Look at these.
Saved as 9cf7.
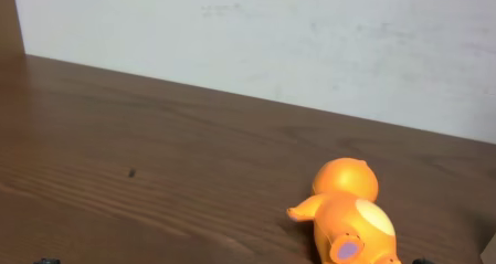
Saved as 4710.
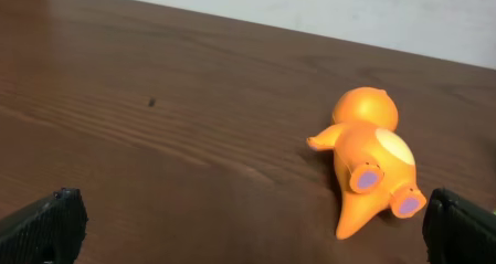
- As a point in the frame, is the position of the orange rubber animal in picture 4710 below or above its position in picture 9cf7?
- Above
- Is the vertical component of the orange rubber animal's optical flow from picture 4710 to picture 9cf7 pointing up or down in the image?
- Down
